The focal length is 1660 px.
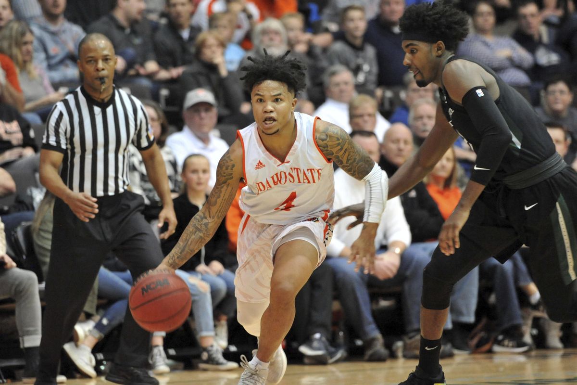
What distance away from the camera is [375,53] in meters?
21.2

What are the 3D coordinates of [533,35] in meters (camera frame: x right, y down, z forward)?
(3.46, -2.22, 23.45)

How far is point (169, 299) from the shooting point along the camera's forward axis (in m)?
8.93

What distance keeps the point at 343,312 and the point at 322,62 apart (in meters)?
6.31

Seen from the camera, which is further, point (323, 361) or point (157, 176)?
point (323, 361)

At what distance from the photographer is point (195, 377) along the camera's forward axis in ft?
40.9

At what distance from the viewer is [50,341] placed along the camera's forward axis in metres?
10.7

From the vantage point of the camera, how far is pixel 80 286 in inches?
418

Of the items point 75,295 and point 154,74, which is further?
point 154,74

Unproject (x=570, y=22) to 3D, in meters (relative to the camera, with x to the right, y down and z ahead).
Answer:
(4.06, -2.44, 23.95)

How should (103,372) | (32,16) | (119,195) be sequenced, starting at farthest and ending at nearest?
(32,16) > (103,372) > (119,195)

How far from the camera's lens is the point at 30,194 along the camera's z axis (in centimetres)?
1398

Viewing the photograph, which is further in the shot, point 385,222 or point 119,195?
point 385,222

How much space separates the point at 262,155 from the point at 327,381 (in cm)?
291

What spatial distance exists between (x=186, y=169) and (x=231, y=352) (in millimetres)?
1625

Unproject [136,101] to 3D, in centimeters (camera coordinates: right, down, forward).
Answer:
(-103, -62, 1123)

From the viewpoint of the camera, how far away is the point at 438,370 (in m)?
9.49

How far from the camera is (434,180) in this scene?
1614cm

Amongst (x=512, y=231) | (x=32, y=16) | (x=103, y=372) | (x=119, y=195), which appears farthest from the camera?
(x=32, y=16)

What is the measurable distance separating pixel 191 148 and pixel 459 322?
3.17 metres

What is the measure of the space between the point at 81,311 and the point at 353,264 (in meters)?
3.88

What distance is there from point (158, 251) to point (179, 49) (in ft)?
28.4

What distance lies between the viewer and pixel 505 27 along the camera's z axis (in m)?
24.8
